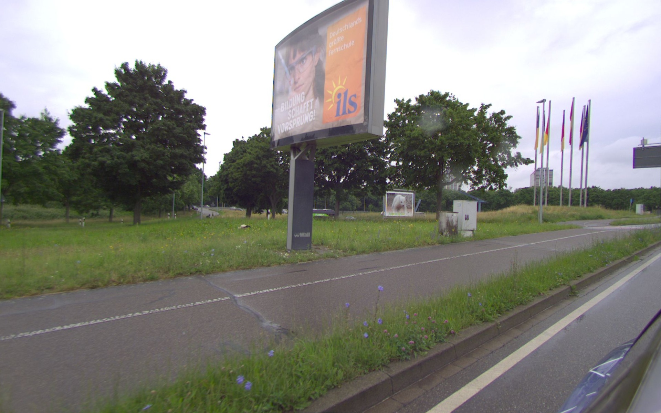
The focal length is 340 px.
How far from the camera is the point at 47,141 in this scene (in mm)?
38812

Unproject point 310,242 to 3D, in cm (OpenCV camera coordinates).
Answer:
(-45, 109, 965)

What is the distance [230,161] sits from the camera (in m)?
51.4

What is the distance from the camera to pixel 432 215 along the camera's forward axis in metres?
34.9

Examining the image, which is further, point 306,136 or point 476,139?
point 476,139

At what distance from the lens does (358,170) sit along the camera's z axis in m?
35.9

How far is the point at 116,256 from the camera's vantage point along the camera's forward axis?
6.98 metres

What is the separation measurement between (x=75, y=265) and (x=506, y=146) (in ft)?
109

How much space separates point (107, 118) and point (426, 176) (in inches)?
1129

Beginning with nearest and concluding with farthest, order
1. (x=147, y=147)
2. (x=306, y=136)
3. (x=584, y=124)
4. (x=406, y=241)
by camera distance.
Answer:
(x=306, y=136) < (x=406, y=241) < (x=147, y=147) < (x=584, y=124)

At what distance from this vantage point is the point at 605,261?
8255 millimetres

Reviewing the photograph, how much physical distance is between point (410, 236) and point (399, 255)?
11.4ft

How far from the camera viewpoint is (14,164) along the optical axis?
115 feet

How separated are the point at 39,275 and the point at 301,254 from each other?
457 cm

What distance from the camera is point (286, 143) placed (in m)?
8.71

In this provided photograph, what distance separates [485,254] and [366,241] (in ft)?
10.3

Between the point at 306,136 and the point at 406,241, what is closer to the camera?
the point at 306,136

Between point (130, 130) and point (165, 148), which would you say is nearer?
point (130, 130)

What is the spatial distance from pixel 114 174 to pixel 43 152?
1364 centimetres

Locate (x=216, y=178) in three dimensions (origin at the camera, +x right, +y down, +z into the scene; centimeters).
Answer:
(-1726, -362, 5397)

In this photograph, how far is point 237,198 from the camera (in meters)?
53.6

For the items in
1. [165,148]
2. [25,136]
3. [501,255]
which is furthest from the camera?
[25,136]

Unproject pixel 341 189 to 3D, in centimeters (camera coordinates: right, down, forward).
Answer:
(166, -141, 3788)
